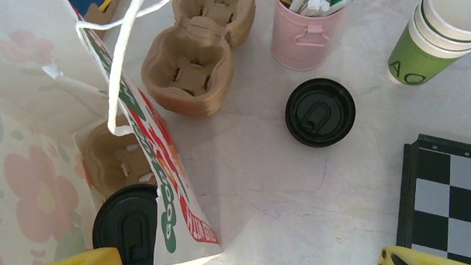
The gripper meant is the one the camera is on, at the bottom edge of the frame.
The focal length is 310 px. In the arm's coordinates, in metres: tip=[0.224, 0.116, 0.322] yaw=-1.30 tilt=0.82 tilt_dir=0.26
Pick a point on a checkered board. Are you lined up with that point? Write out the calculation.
Checkered board: pixel (447, 216)
Where the gripper would land, going straight down: (247, 263)
Offset right in the picture ≈ 0.238 m
Offset up in the picture ≈ 0.049 m
Picture right, in the arm's axes = (cos(yaw), sin(yaw)) = (cos(-1.30), sin(-1.30)) = (0.267, -0.964)
Picture up, in the arm's axes = (-sin(yaw), cos(yaw)) = (0.964, 0.267)
Move = offset right × picture right + offset up × picture up = 0.238 × (0.267, -0.964) + 0.049 × (0.964, 0.267) = (0.111, -0.216) m
Target = tip + move = (0.224, 0.116) + (0.111, -0.216) = (0.335, -0.100) m
Length of the move = √(0.111² + (-0.216)²) = 0.243 m
Lined up (within 0.02 m)? 0.243 ≥ 0.02, so no
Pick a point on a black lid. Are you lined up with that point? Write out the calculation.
Black lid: pixel (320, 106)
Where the gripper would land, going straight down: (247, 263)
Offset right in the picture ≈ 0.103 m
Offset up in the picture ≈ 0.202 m
Picture right, in the arm's axes = (cos(yaw), sin(yaw)) = (cos(-1.30), sin(-1.30)) = (0.267, -0.964)
Picture up, in the arm's axes = (-sin(yaw), cos(yaw)) = (0.964, 0.267)
Move = offset right × picture right + offset up × picture up = 0.103 × (0.267, -0.964) + 0.202 × (0.964, 0.267) = (0.222, -0.045) m
Target = tip + move = (0.224, 0.116) + (0.222, -0.045) = (0.446, 0.071) m
Length of the move = √(0.222² + (-0.045)²) = 0.227 m
Lined up (within 0.02 m)? 0.227 ≥ 0.02, so no
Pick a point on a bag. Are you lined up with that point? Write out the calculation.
Bag: pixel (43, 57)
Where the gripper would land, going straight down: (247, 263)
Offset right in the picture ≈ -0.174 m
Offset up in the picture ≈ 0.169 m
Picture right, in the arm's axes = (cos(yaw), sin(yaw)) = (cos(-1.30), sin(-1.30)) = (0.267, -0.964)
Picture up, in the arm's axes = (-sin(yaw), cos(yaw)) = (0.964, 0.267)
Move = offset right × picture right + offset up × picture up = -0.174 × (0.267, -0.964) + 0.169 × (0.964, 0.267) = (0.116, 0.213) m
Target = tip + move = (0.224, 0.116) + (0.116, 0.213) = (0.340, 0.329) m
Length of the move = √(0.116² + 0.213²) = 0.243 m
Lined up (within 0.02 m)? 0.243 ≥ 0.02, so no
